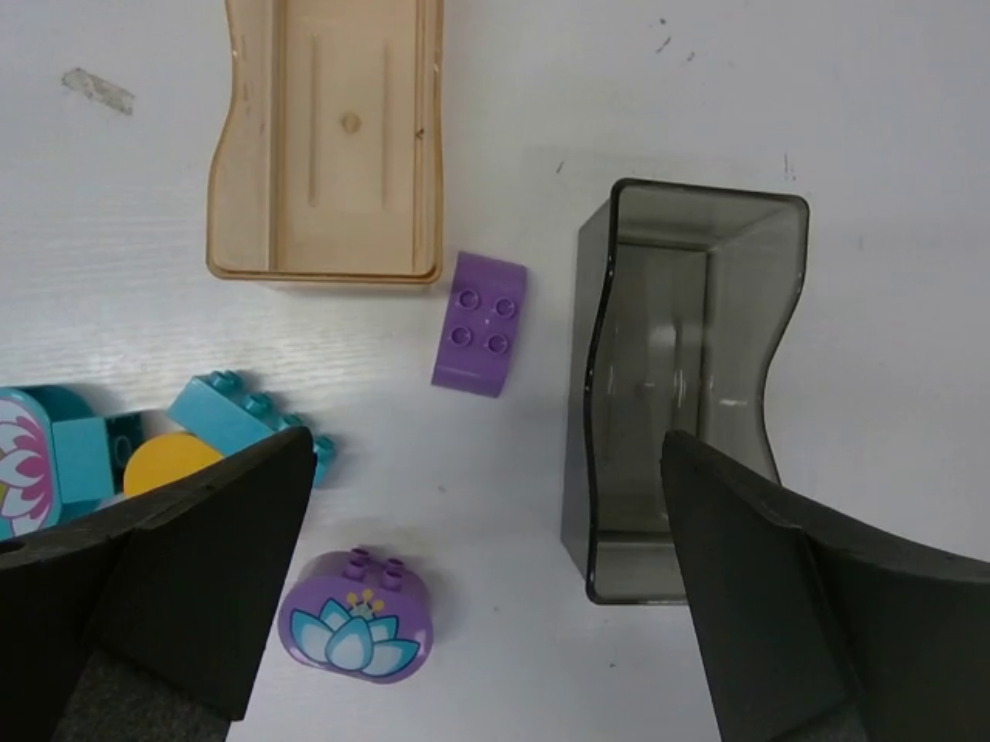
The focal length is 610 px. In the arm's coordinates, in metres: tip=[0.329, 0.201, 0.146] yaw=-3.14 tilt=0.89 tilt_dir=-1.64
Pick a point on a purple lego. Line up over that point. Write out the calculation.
Purple lego: pixel (489, 286)
Spot straight below the gripper: (470, 412)
Offset right in the picture: about 0.007 m
Offset up in the picture: about 0.055 m
Picture right, in the arm's axes = (cos(yaw), sin(yaw)) = (cos(-3.14), sin(-3.14)) = (-1.000, -0.002)
Picture up, in the arm's axes = (-sin(yaw), cos(yaw)) = (0.002, -1.000)
Move = offset right * picture right + offset up * picture up = 0.007 * (-1.000, -0.002) + 0.055 * (0.002, -1.000) = (-0.007, -0.055) m
Target = tip + move = (0.329, 0.201) + (-0.007, -0.055) = (0.322, 0.146) m
Length of the move = sqrt((-0.007)^2 + (-0.055)^2) = 0.055 m
Already lined up (within 0.02 m)? 0.055 >= 0.02, so no
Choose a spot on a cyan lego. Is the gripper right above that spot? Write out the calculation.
Cyan lego: pixel (214, 408)
Spot straight below the gripper: (470, 412)
Offset right in the picture: about -0.101 m
Offset up in the picture: about 0.003 m
Picture right, in the arm's axes = (cos(yaw), sin(yaw)) = (cos(-3.14), sin(-3.14)) = (-1.000, -0.002)
Picture up, in the arm's axes = (-sin(yaw), cos(yaw)) = (0.002, -1.000)
Move = offset right * picture right + offset up * picture up = -0.101 * (-1.000, -0.002) + 0.003 * (0.002, -1.000) = (0.101, -0.003) m
Target = tip + move = (0.329, 0.201) + (0.101, -0.003) = (0.430, 0.198) m
Length of the move = sqrt(0.101^2 + (-0.003)^2) = 0.101 m
Lined up (within 0.02 m)? 0.101 >= 0.02, so no
